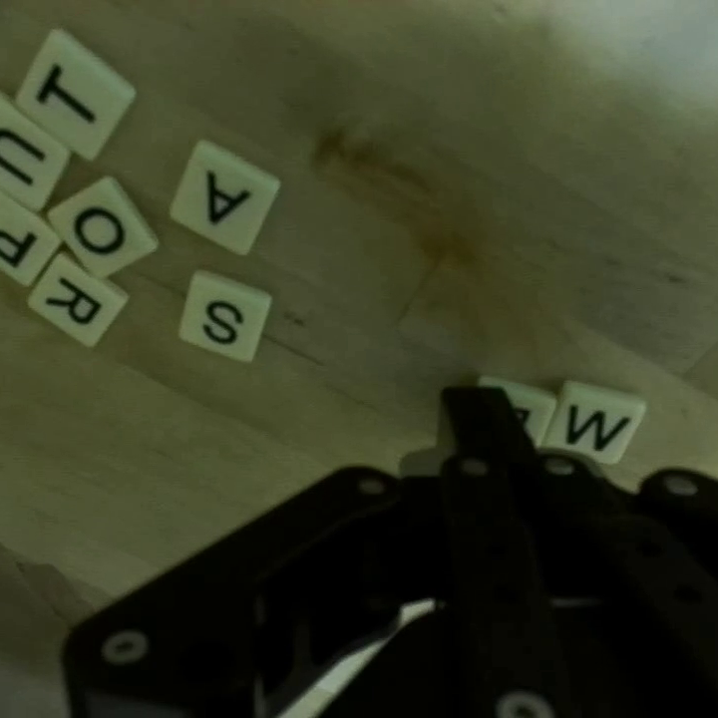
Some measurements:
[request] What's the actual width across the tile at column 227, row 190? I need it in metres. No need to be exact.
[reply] roughly 0.02m
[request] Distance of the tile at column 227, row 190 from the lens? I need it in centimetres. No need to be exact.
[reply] Its depth is about 15cm.
